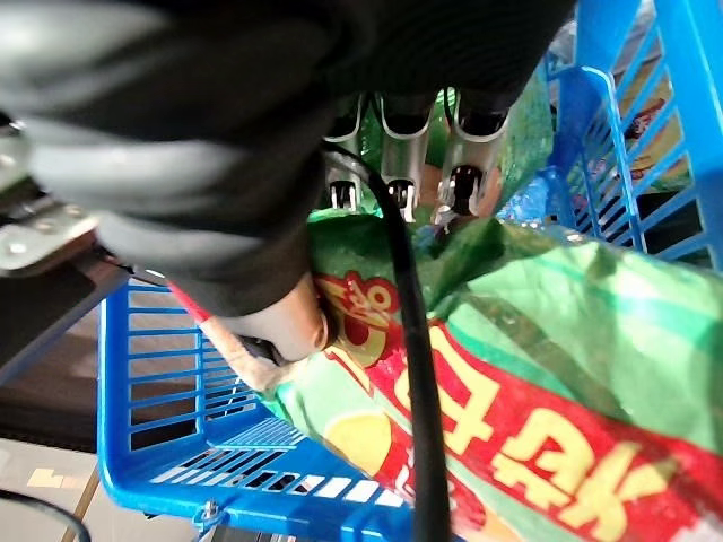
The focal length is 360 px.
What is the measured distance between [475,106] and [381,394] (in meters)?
0.086

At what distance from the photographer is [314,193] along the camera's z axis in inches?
2.79

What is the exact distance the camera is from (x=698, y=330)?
0.072 metres

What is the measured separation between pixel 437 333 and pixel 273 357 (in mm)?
50

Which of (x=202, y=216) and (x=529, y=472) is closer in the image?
(x=202, y=216)

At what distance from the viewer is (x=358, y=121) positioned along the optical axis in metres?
0.123

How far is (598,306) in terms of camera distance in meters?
0.084

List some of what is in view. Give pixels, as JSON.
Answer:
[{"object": "bag", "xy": [543, 383]}]

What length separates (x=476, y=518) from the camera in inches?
3.98

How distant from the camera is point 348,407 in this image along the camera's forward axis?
11.6 centimetres

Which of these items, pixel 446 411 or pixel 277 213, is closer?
pixel 277 213

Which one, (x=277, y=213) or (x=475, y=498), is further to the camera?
(x=475, y=498)

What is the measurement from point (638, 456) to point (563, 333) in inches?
1.12

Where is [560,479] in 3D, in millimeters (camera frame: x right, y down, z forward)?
(50, 45, 83)

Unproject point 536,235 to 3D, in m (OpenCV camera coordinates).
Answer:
(0.052, -0.014, 0.098)

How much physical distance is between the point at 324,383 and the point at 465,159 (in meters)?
0.091

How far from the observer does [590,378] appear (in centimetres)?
8.0

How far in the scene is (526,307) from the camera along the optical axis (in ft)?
0.296
